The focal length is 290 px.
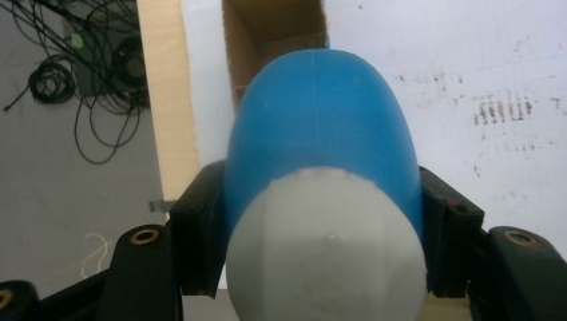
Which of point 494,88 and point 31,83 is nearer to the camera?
point 494,88

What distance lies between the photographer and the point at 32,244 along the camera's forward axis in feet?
4.591

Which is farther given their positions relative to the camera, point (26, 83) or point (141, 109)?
point (26, 83)

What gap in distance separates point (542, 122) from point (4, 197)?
2.013m

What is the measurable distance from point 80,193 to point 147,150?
0.406 m

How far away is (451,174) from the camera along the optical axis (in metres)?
0.415

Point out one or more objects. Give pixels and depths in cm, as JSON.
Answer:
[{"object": "bottle", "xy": [321, 146], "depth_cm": 7.0}, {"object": "white cap", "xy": [328, 246], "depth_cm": 5.4}]

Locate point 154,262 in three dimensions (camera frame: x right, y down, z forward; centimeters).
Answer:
(-2.7, 2.1, 6.0)

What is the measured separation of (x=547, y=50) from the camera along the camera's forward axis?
0.384m

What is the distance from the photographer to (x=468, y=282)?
0.074 metres

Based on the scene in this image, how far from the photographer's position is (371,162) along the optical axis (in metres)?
0.071

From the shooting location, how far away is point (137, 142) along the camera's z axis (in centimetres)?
126.2

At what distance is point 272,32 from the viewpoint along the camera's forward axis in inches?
16.31

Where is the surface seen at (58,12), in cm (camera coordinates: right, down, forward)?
(-97.8, -64.2, 124.8)

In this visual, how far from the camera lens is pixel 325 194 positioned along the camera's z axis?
0.060m

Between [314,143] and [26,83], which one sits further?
[26,83]

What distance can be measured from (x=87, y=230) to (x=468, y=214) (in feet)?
5.308

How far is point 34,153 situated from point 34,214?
11.70 inches
